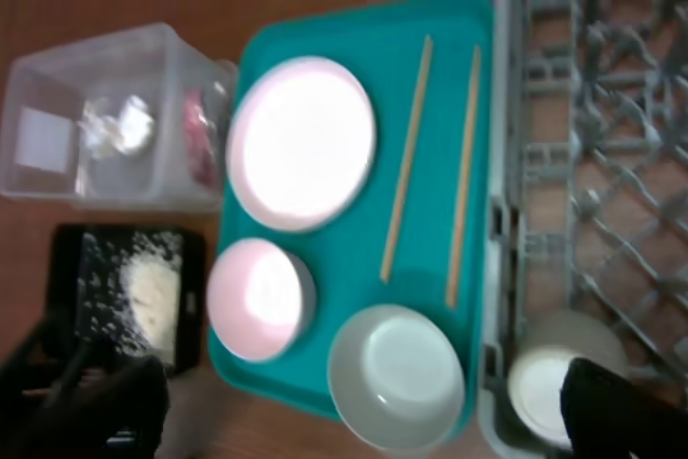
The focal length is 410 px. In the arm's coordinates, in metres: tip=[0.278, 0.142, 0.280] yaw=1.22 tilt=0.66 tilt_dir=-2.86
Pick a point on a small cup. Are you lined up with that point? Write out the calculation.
Small cup: pixel (568, 335)
Going straight down, the gripper lands at: (486, 307)
Error right in the picture ≈ 0.048 m
Error up in the picture ≈ -0.017 m
Picture right, in the arm's axes = (cos(yaw), sin(yaw)) = (cos(1.22), sin(1.22)) = (0.344, 0.939)
Picture up, in the arm's axes = (-sin(yaw), cos(yaw)) = (-0.939, 0.344)
Move = error right × picture right + error up × picture up = 0.048 × (0.344, 0.939) + (-0.017) × (-0.939, 0.344) = (0.032, 0.039) m
Target = tip + move = (0.278, 0.142) + (0.032, 0.039) = (0.310, 0.181) m
Distance to move = √(0.032² + 0.039²) = 0.050 m
Lined up (within 0.02 m)? 0.050 ≥ 0.02, so no
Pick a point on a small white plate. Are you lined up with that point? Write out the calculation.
Small white plate: pixel (300, 148)
Going straight down, the gripper lands at: (486, 307)
Error right in the picture ≈ -0.209 m
Error up in the picture ≈ 0.153 m
Picture right, in the arm's axes = (cos(yaw), sin(yaw)) = (cos(1.22), sin(1.22)) = (0.344, 0.939)
Picture up, in the arm's axes = (-sin(yaw), cos(yaw)) = (-0.939, 0.344)
Move = error right × picture right + error up × picture up = -0.209 × (0.344, 0.939) + 0.153 × (-0.939, 0.344) = (-0.216, -0.144) m
Target = tip + move = (0.278, 0.142) + (-0.216, -0.144) = (0.062, -0.002) m
Distance to move = √((-0.216)² + (-0.144)²) = 0.260 m
Lined up (within 0.02 m)? 0.260 ≥ 0.02, so no
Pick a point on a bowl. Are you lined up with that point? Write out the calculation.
Bowl: pixel (260, 297)
Going straight down, the gripper lands at: (486, 307)
Error right in the picture ≈ -0.257 m
Error up in the picture ≈ -0.011 m (measured parallel to the ground, though from here the point appears above the landing spot)
Picture right, in the arm's axes = (cos(yaw), sin(yaw)) = (cos(1.22), sin(1.22)) = (0.344, 0.939)
Picture up, in the arm's axes = (-sin(yaw), cos(yaw)) = (-0.939, 0.344)
Move = error right × picture right + error up × picture up = -0.257 × (0.344, 0.939) + (-0.011) × (-0.939, 0.344) = (-0.078, -0.245) m
Target = tip + move = (0.278, 0.142) + (-0.078, -0.245) = (0.200, -0.103) m
Distance to move = √((-0.078)² + (-0.245)²) = 0.257 m
Lined up (within 0.02 m)? 0.257 ≥ 0.02, so no
